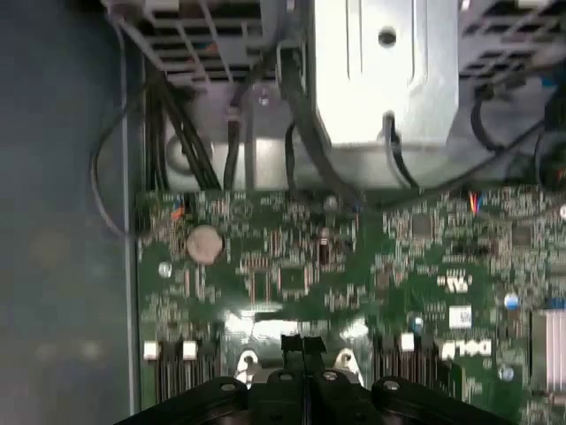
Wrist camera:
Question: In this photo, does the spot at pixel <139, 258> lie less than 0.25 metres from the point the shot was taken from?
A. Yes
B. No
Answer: A

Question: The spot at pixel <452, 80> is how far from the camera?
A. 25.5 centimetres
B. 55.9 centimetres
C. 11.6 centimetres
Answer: C

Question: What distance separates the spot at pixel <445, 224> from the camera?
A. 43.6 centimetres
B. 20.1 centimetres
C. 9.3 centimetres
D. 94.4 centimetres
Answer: B

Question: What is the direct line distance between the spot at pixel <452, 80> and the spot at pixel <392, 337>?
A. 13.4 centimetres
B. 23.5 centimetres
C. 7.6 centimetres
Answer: A

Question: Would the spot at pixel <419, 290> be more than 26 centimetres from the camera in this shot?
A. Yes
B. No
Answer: B

